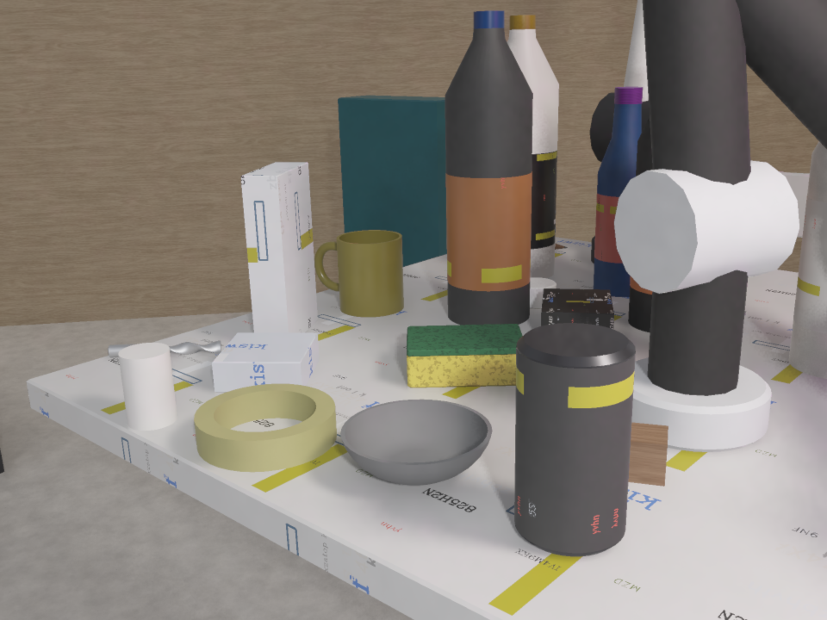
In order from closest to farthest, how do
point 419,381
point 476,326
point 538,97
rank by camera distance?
point 419,381 < point 476,326 < point 538,97

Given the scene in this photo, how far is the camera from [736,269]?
0.59 m

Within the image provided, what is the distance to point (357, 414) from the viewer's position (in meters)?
0.62

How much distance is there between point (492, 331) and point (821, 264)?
0.28m

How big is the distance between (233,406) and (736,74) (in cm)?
43.6

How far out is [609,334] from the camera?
489mm

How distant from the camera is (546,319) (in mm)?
831

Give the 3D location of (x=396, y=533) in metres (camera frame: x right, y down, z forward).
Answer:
(-0.010, 0.135, 0.520)

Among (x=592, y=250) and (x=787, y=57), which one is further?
(x=592, y=250)

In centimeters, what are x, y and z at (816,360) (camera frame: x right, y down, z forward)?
(34.6, 4.3, 73.6)

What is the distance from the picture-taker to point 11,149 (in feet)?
12.26

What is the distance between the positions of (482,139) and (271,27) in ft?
10.34

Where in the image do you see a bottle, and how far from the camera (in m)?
(488, 181), 0.840 m

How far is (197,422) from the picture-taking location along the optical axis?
62.4 cm

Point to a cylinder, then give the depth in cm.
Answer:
(148, 386), 65.9 cm

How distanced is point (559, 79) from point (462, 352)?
3.44 m

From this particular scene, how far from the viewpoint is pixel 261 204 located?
2.628 ft

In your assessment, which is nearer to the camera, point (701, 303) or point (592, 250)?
point (701, 303)

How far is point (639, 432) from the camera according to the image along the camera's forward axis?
1.887 feet
